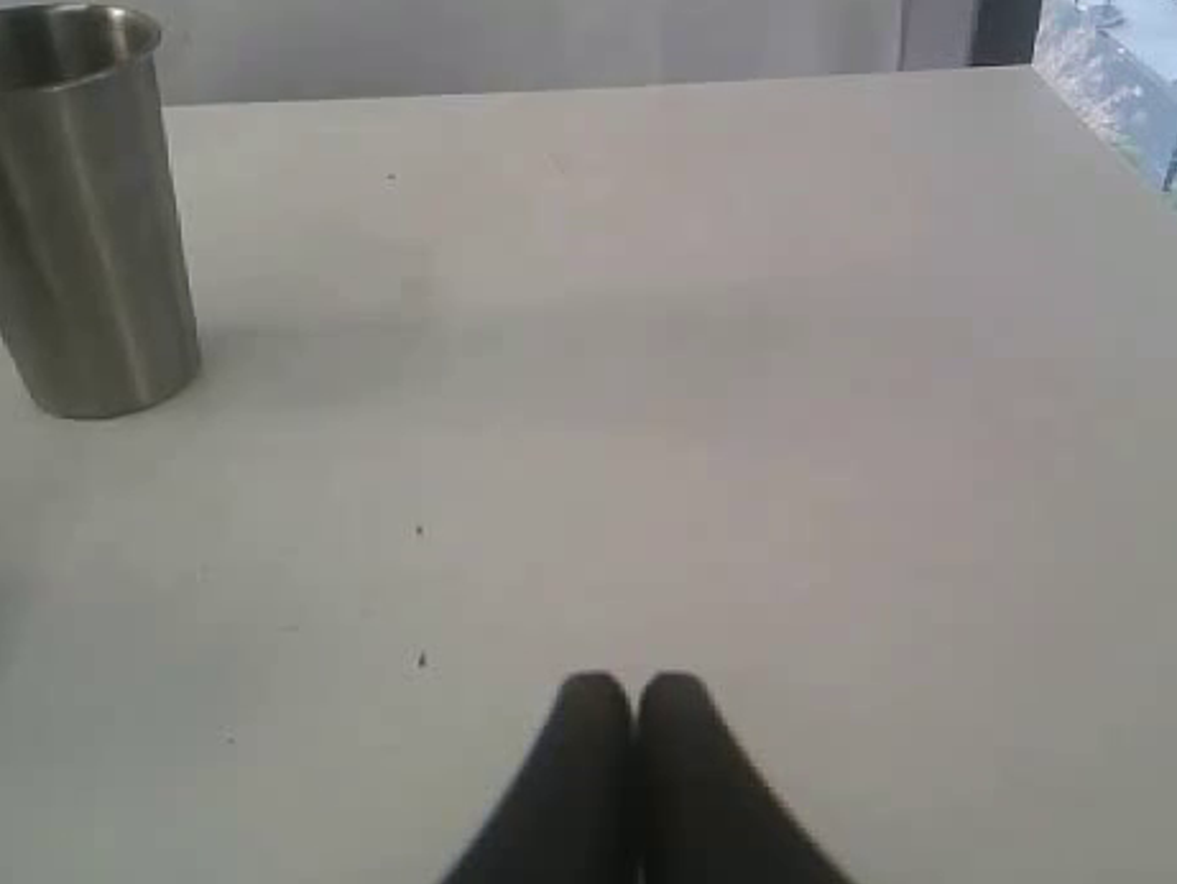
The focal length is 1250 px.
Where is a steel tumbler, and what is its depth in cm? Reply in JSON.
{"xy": [29, 111], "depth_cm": 35.9}
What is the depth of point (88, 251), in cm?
39.6
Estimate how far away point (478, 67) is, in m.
0.77
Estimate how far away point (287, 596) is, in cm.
36.0
